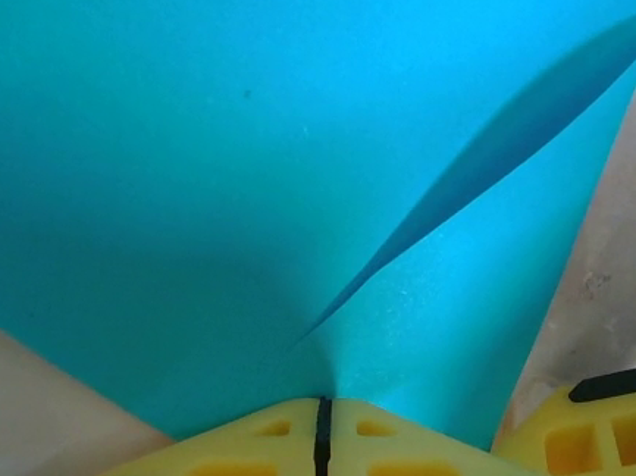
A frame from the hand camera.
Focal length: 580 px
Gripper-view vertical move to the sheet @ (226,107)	up
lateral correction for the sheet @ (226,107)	left
